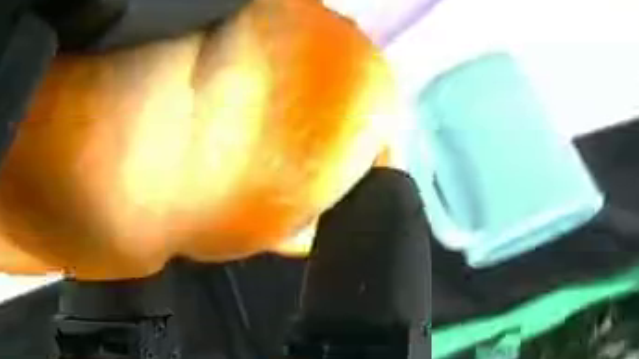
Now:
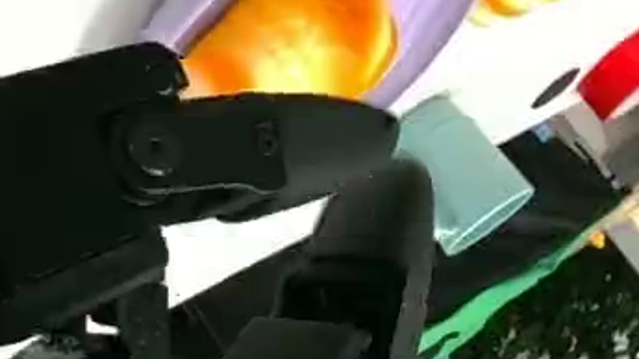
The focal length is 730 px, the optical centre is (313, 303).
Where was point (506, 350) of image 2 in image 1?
[598, 338]
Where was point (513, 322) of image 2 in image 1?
[610, 313]
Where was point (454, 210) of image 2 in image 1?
[487, 210]
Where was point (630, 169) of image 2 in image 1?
out of view
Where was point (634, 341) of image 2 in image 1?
out of view
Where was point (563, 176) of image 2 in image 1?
out of view
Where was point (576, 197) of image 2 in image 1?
out of view
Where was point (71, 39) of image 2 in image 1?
out of view
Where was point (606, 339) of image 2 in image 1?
out of view
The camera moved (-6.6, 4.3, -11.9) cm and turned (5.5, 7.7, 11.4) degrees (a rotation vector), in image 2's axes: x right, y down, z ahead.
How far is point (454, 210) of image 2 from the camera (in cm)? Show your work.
Match in image 1: (487, 210)
Lens distortion: small
Without the rotation = (487, 210) rotated by (-5.5, -7.7, -11.4) degrees = (371, 259)
Parallax in x = 371 - 454 = -83 px
Pixels from centre = 371 - 313 = 58 px
Depth = (focal length * move right - pixels from centre * move ahead) / parallax = (730 * (-6.6) - 58 * (-11.9)) / (-83) = (-4818 - (-690.2)) / (-83) = -4127.8 / (-83) = 49.7 cm
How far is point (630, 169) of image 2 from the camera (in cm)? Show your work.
Match in image 1: out of view, so can't triangulate
Depth ≈ 188.8 cm
